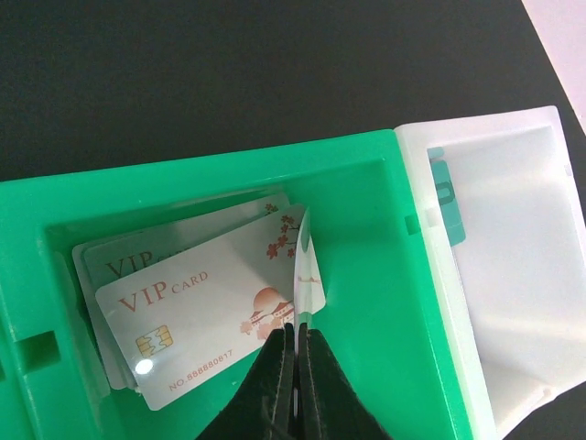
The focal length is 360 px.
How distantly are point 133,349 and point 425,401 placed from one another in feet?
0.36

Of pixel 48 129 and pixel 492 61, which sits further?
pixel 492 61

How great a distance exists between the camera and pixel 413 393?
140 mm

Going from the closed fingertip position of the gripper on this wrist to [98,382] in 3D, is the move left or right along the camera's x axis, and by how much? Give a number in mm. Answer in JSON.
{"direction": "left", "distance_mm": 53}

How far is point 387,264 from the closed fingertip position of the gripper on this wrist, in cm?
5.5

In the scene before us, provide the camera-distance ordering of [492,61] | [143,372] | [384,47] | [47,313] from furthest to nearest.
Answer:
[492,61] > [384,47] > [143,372] > [47,313]

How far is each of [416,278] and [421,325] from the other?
0.70 inches

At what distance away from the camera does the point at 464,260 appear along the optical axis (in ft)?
0.80

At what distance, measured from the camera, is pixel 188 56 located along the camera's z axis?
179 millimetres

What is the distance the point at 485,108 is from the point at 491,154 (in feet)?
0.37

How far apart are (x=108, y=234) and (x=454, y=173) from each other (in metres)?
0.20

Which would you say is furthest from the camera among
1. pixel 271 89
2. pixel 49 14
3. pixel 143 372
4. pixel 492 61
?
pixel 492 61

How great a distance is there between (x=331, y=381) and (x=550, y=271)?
19.8cm

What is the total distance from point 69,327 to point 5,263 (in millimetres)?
18

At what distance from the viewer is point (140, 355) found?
5.14 inches

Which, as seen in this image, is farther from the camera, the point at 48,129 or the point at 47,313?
the point at 48,129

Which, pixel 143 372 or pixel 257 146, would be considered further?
pixel 257 146

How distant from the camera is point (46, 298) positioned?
0.07 metres

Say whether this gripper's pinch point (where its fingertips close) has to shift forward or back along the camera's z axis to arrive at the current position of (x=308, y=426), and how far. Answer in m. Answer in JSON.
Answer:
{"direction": "back", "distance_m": 0.044}

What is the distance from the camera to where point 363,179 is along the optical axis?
13.3cm

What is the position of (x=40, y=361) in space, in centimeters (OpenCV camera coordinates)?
(-5.1, 2.8, 7.2)

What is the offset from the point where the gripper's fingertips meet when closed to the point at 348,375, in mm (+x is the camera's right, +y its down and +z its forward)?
(26, 41, 78)

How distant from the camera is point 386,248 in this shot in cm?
13.3

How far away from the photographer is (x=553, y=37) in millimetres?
348

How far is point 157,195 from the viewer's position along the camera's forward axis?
0.281 ft

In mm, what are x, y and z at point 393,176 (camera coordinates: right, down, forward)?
(34, -16, 125)

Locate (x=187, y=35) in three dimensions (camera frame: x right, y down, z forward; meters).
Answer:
(-0.054, -0.095, 0.180)
